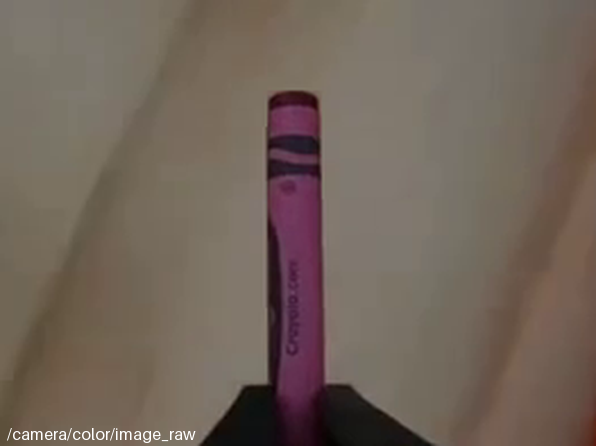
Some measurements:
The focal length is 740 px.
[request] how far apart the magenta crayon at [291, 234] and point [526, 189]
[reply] 158 mm
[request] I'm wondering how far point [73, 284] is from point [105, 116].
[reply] 42 mm
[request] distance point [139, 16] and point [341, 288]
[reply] 91 mm
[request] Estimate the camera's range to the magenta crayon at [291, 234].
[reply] 99 mm
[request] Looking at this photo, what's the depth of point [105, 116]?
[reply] 181 mm
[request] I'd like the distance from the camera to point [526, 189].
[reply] 239 mm
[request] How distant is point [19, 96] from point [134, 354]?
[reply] 69 mm
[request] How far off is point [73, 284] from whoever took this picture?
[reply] 178 mm
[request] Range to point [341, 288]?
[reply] 210 mm
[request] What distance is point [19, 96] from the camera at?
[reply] 172 mm
